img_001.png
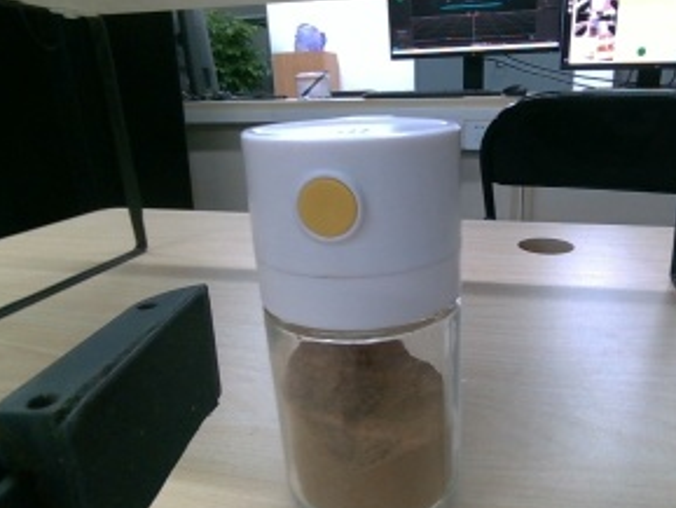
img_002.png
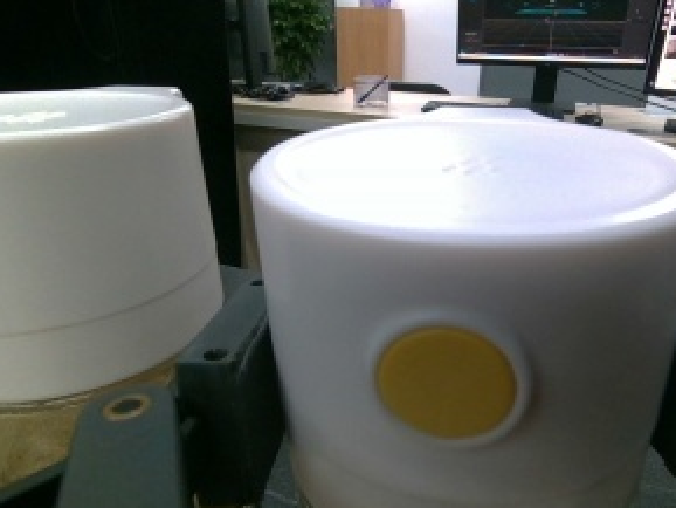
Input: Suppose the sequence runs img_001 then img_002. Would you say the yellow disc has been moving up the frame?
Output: No
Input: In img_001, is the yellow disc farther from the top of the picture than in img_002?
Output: No
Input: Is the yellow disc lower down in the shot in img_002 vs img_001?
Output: Yes
